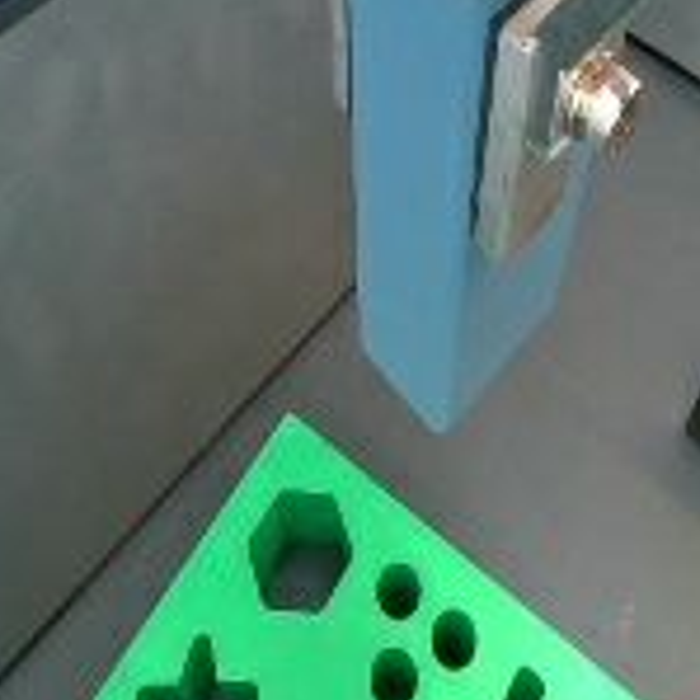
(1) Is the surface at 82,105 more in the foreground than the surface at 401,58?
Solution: Nope
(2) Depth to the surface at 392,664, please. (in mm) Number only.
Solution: 359
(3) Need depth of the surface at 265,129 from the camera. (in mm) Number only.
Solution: 464
